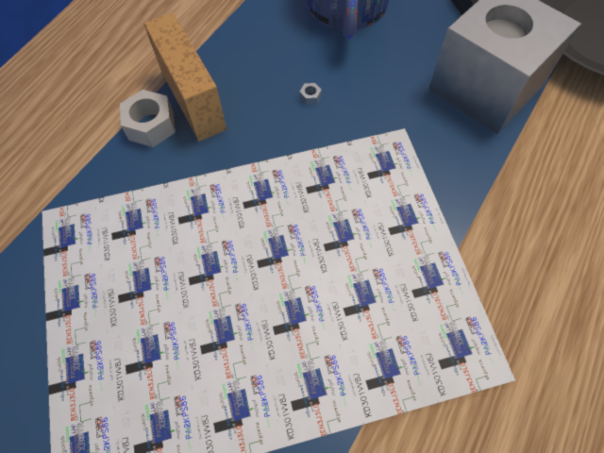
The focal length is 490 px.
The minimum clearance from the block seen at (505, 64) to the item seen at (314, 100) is 9 cm.
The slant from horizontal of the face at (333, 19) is 88°.
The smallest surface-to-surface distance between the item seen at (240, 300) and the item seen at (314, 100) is 4 cm.
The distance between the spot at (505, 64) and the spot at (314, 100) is 15 cm.
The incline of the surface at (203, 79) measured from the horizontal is 0°.
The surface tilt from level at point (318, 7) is 88°.
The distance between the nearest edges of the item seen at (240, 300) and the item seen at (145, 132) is 4 cm.
